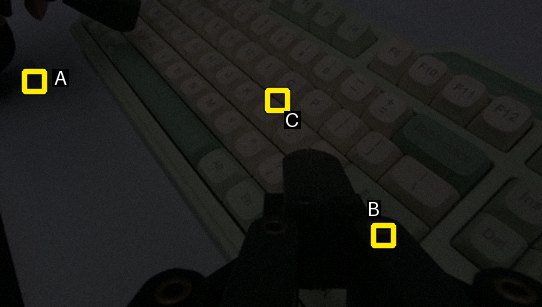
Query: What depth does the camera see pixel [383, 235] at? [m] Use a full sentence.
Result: In camera coordinates, pixel [383, 235] has a depth of 0.062 m.
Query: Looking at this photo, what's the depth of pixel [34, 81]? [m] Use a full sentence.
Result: The distance between the lens and pixel [34, 81] is 0.265 m.
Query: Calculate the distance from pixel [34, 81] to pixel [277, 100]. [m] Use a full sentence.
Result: Measured point to point, pixel [34, 81] and pixel [277, 100] are 0.222 m apart.
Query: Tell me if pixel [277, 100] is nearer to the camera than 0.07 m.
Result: No
